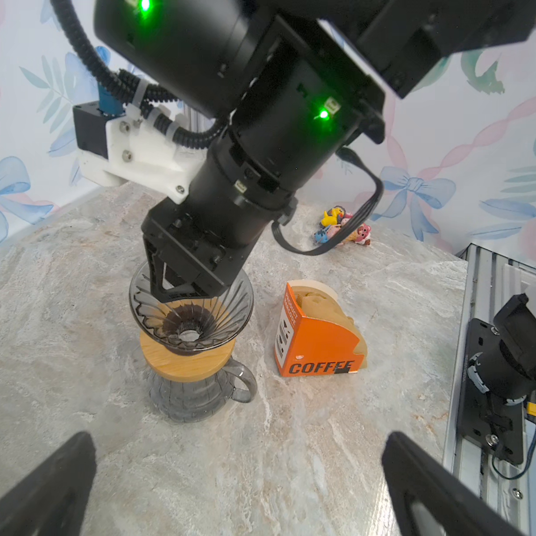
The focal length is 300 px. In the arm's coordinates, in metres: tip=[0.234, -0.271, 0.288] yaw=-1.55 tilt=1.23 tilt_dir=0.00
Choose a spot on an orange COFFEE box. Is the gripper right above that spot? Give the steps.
Orange COFFEE box: pixel (322, 345)
Where the gripper would land: below the image
Error right in the image ~ 0.115 m
Error up in the image ~ 0.167 m
Image right, in the arm's axes = (cos(yaw), sin(yaw)) = (cos(-1.55), sin(-1.55)) = (0.021, -1.000)
Image up, in the arm's axes = (-sin(yaw), cos(yaw)) = (1.000, 0.021)
Move = error right * image right + error up * image up = 0.115 * (0.021, -1.000) + 0.167 * (1.000, 0.021) = (0.169, -0.111) m
New position = tip + move = (0.234, -0.271) + (0.169, -0.111) = (0.403, -0.382) m
Length of the move = sqrt(0.169**2 + (-0.111)**2) = 0.202 m
Lined up (within 0.02 m)? 0.202 >= 0.02, so no
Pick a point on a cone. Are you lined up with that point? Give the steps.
Cone: pixel (191, 320)
Where the gripper would land: below the image
Error right in the image ~ -0.041 m
Error up in the image ~ 0.170 m
Image right, in the arm's axes = (cos(yaw), sin(yaw)) = (cos(-1.55), sin(-1.55)) = (0.021, -1.000)
Image up, in the arm's axes = (-sin(yaw), cos(yaw)) = (1.000, 0.021)
Move = error right * image right + error up * image up = -0.041 * (0.021, -1.000) + 0.170 * (1.000, 0.021) = (0.169, 0.045) m
New position = tip + move = (0.234, -0.271) + (0.169, 0.045) = (0.403, -0.226) m
Length of the move = sqrt(0.169**2 + 0.045**2) = 0.175 m
Lined up (within 0.02 m)? 0.175 >= 0.02, so no
